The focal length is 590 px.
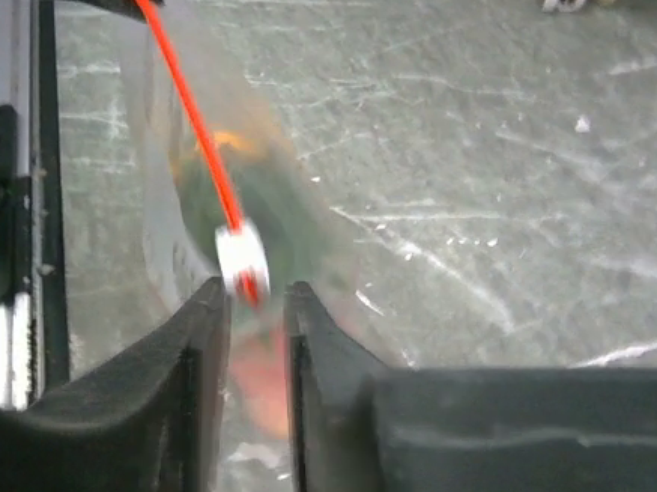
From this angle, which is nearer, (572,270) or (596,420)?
(596,420)

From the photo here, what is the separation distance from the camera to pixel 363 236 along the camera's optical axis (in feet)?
1.49

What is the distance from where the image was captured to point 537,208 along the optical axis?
18.13 inches

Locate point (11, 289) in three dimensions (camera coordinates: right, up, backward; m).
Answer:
(-0.245, -0.034, -0.439)

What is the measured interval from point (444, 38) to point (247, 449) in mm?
391

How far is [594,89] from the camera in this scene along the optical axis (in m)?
0.51

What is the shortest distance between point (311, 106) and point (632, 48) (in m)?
0.28

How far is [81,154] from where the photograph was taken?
1.646ft

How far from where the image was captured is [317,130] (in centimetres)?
50.2

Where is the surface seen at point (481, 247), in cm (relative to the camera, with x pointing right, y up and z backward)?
(11.3, -0.1, -44.8)

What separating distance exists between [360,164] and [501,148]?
11.4 cm

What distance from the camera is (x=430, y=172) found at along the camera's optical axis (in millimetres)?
478

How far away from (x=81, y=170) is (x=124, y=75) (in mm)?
109

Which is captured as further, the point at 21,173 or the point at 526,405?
the point at 21,173

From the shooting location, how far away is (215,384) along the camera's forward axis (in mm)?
123

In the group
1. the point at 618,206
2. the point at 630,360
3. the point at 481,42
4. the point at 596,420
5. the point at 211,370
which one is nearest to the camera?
the point at 596,420

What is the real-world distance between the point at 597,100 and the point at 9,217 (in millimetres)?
497

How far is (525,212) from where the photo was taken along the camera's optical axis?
460 mm

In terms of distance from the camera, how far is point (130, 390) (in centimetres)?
7.6

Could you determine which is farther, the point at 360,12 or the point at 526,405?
the point at 360,12

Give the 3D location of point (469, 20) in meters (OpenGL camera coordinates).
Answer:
(0.131, 0.210, -0.550)

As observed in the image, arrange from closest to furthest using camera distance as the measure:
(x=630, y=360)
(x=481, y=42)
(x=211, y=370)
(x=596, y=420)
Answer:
1. (x=596, y=420)
2. (x=211, y=370)
3. (x=630, y=360)
4. (x=481, y=42)

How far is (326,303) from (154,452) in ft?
1.21
